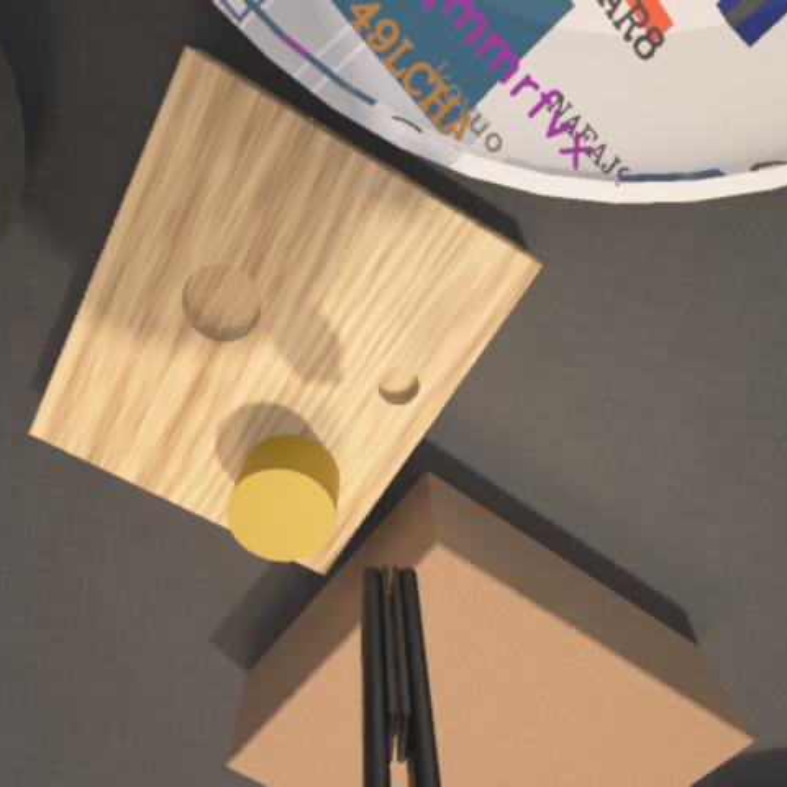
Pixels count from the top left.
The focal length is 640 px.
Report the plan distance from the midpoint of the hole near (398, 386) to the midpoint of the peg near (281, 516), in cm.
4.2
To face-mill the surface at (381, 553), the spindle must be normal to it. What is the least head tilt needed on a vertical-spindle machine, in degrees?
90
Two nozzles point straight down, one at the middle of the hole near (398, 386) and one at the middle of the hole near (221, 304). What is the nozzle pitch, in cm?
5.1
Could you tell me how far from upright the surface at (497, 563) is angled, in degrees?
0
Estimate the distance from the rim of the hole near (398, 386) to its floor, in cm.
0.4
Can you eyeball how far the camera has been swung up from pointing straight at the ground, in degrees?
24
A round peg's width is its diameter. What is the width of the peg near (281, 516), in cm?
2.9
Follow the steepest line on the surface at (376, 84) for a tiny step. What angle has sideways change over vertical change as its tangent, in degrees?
49
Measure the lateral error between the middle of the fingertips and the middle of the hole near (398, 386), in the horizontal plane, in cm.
2.2
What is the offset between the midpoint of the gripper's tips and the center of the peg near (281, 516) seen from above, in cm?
2.8
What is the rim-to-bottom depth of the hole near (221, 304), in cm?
0.4
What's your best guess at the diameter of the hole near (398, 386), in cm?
1.1
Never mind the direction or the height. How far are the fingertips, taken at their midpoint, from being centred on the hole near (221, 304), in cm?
6.2
